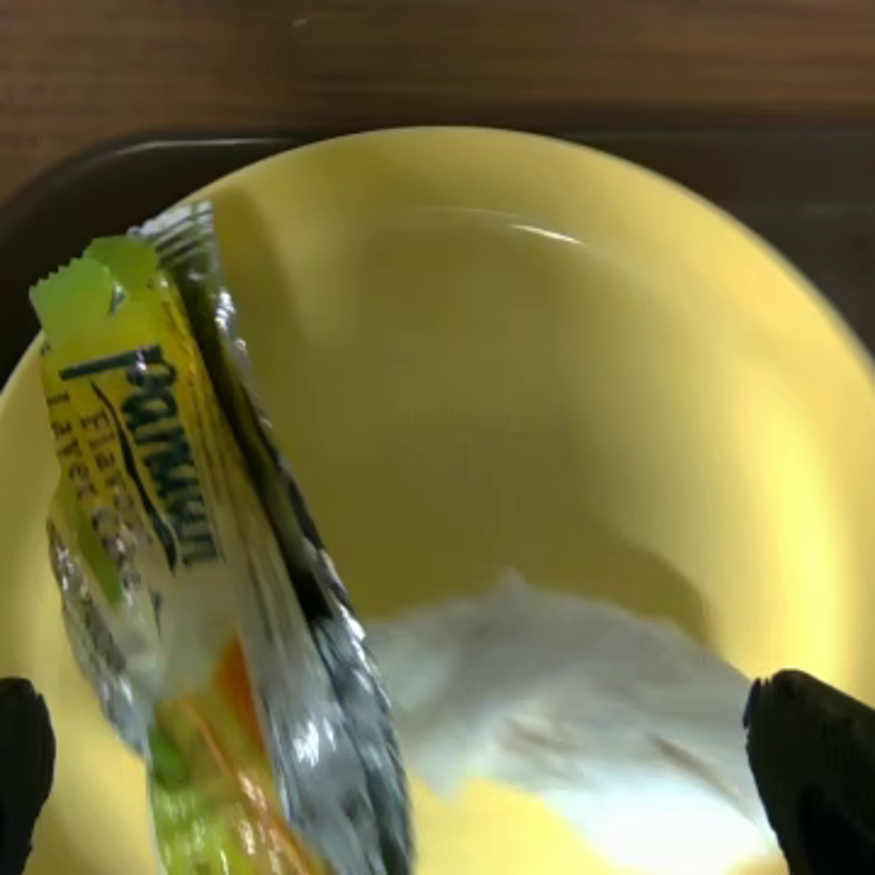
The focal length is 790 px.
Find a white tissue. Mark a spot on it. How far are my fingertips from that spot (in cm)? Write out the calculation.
Where the fingertips would meet: at (387, 718), depth ≈ 9.5 cm
White tissue: at (560, 693), depth ≈ 13.4 cm
Forward = object depth − fingertip depth = 13.4 − 9.5 = 3.9 cm
Right of the fingertips ≈ 2.9 cm
Down from the fingertips ≈ 1.0 cm
Distance = √(forward² + right² + down²) = √(3.9² + 2.9² + 1.0²) = 5.0 cm
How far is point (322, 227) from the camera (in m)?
0.165
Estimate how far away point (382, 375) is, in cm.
17.1
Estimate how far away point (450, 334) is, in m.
0.174
